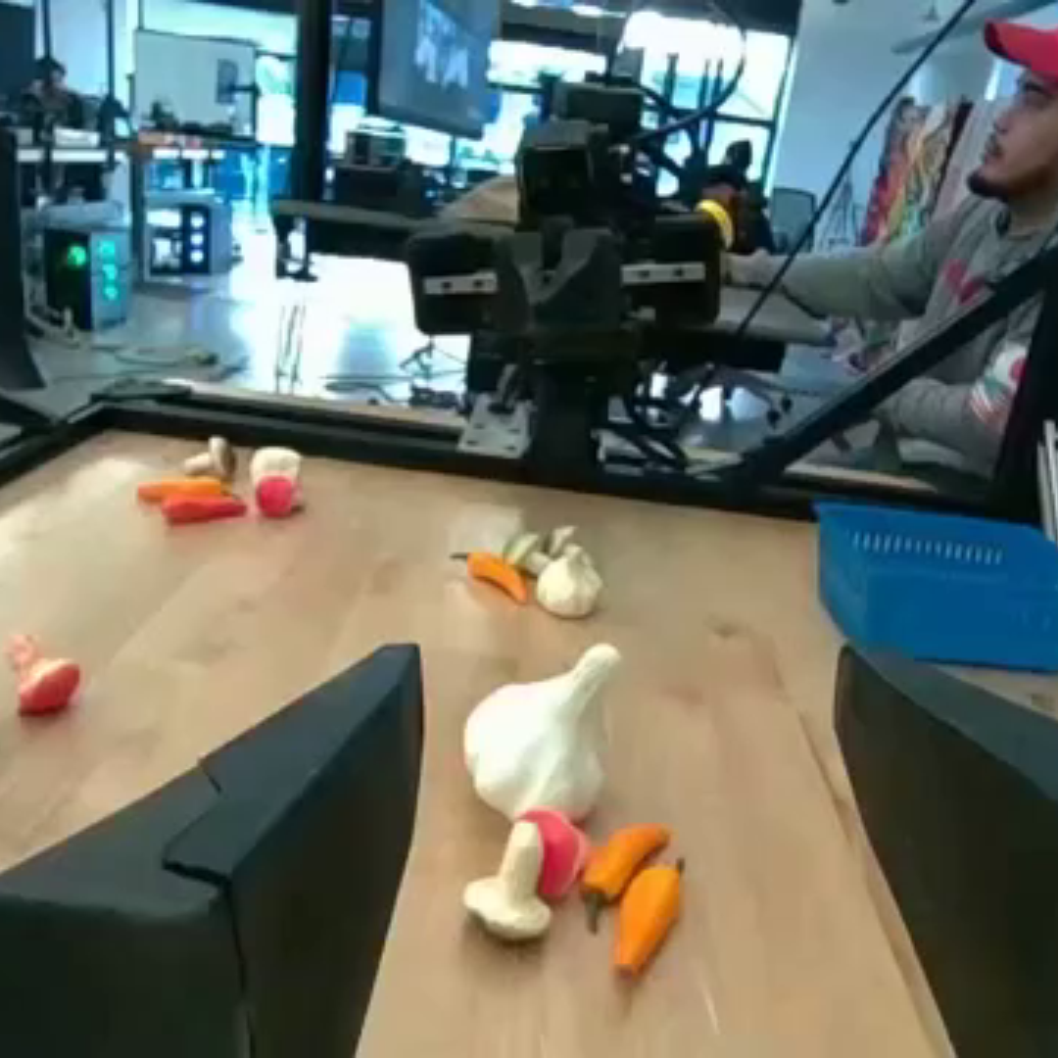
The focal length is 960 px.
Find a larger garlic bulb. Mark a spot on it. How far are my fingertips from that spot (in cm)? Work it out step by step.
Where the fingertips would meet: pixel (633, 706), depth ≈ 11.0 cm
Larger garlic bulb: pixel (533, 724), depth ≈ 35.7 cm
Forward = object depth − fingertip depth = 35.7 − 11.0 = 24.7 cm
Right of the fingertips ≈ -1.5 cm
Down from the fingertips ≈ 5.0 cm
Total distance = √(forward² + right² + down²) = √(24.7² + (-1.5)² + 5.0²) = 25.2 cm
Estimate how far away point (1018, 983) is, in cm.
7.4
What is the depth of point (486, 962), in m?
0.302
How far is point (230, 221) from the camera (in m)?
4.748
